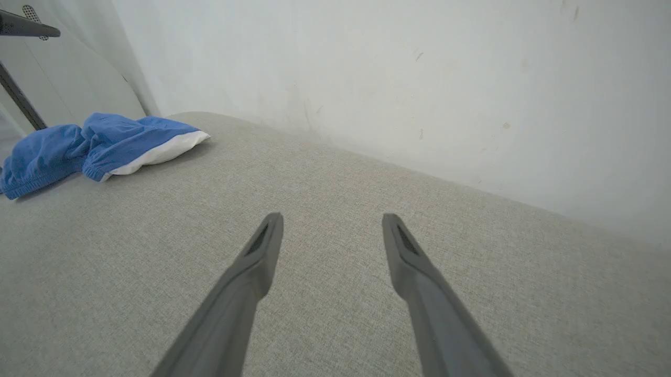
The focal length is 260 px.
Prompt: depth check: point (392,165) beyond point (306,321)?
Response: Yes

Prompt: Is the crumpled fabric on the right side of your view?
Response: No, the crumpled fabric is on the left side of the view.

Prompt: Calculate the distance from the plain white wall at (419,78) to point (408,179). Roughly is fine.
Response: 8 inches

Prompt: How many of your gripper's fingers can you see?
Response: Two

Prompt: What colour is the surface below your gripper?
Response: Greyish beige

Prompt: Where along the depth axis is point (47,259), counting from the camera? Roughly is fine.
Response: 10 inches

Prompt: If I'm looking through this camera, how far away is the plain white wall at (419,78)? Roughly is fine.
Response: 17 inches

